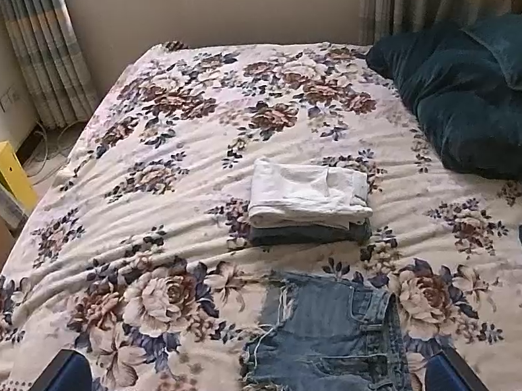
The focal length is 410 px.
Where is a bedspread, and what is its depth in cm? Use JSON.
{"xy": [134, 266], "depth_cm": 97.3}
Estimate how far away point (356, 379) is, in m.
0.744
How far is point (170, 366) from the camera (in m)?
0.797
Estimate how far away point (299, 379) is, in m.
0.745
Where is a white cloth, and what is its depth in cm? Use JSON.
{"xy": [288, 194], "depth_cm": 99.0}
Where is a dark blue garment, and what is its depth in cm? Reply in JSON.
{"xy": [490, 126], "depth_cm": 104.4}
